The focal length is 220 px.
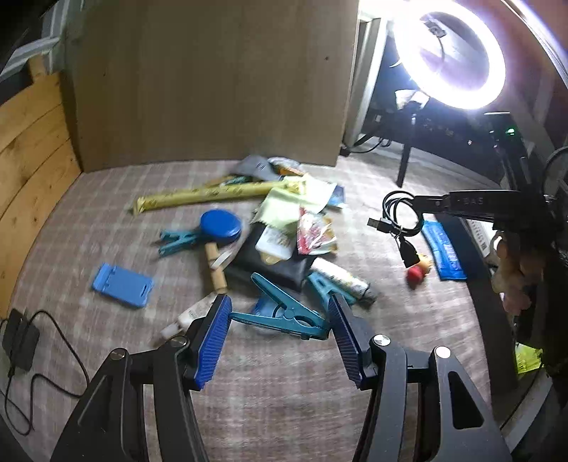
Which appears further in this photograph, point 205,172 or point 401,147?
point 401,147

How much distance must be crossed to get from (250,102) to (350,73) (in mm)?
182

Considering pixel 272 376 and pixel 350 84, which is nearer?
pixel 272 376

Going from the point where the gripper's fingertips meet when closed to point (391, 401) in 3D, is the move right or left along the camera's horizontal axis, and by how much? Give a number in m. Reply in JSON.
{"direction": "right", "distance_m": 0.032}

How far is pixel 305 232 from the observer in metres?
0.247

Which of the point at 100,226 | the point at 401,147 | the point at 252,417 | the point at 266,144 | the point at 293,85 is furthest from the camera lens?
the point at 401,147

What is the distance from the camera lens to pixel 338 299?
0.107 metres

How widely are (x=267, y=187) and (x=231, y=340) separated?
0.205m

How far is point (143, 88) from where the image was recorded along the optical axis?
0.255 m

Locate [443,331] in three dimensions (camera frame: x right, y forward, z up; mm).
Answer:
(201, 195, -111)

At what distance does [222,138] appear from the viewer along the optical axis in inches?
13.38

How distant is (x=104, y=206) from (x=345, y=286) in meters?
0.368

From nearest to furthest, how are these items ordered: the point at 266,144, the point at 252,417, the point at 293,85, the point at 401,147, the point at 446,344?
the point at 252,417 < the point at 446,344 < the point at 293,85 < the point at 266,144 < the point at 401,147

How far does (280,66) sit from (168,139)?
0.762 ft

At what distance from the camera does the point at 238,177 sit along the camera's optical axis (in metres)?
0.313

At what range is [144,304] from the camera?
182 millimetres

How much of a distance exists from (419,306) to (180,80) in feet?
1.584

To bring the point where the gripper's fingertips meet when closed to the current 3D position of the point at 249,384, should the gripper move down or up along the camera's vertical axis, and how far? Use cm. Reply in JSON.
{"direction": "down", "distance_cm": 8.6}

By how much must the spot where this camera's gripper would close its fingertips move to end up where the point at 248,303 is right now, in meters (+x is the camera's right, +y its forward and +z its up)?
(-0.030, 0.074, -0.026)

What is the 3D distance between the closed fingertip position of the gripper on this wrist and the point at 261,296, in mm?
72

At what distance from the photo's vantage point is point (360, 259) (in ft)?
0.835

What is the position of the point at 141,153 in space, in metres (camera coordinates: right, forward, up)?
(-0.265, 0.331, 0.166)

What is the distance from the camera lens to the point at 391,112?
0.423 m

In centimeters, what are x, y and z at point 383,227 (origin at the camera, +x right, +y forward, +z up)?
(11.1, 21.6, 1.4)

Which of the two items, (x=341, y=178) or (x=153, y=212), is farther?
(x=341, y=178)

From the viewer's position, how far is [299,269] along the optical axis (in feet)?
0.730

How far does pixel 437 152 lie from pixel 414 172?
0.222m
